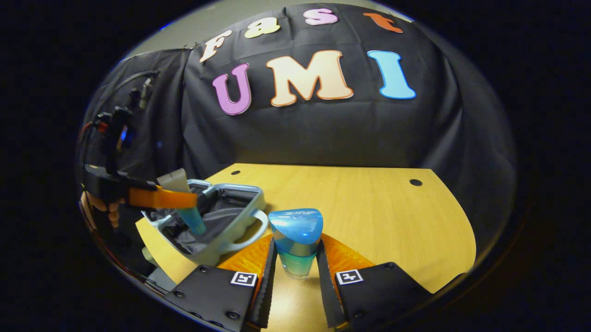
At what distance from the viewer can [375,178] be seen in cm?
55.7

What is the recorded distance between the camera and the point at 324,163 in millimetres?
730

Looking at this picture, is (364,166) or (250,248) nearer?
(250,248)

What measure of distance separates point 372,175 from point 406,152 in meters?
0.238

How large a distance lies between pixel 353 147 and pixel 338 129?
0.121m

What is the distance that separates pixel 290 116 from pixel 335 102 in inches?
8.98

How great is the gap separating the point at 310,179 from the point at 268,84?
0.563 m

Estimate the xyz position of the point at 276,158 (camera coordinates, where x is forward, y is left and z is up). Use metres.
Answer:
(0.796, 0.099, 0.069)

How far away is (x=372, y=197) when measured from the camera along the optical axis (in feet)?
1.459

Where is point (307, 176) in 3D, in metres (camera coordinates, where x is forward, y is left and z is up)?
(0.642, -0.056, -0.033)

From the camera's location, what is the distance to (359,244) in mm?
285

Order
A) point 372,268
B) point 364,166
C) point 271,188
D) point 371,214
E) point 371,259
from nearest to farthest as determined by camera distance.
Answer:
point 372,268 < point 371,259 < point 371,214 < point 271,188 < point 364,166

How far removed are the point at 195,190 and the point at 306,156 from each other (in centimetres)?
56.5

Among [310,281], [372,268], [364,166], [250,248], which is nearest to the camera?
[372,268]

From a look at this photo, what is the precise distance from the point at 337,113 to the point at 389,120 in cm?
24.8

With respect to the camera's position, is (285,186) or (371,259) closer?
(371,259)

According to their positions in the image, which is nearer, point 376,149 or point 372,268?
point 372,268

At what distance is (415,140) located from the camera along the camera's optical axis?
53.0cm

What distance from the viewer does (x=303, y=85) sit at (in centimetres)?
58.7

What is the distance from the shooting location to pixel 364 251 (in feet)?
0.859

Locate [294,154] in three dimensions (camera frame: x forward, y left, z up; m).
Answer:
(0.755, 0.003, 0.087)

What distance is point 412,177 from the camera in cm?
50.3

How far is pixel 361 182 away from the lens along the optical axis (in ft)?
1.777
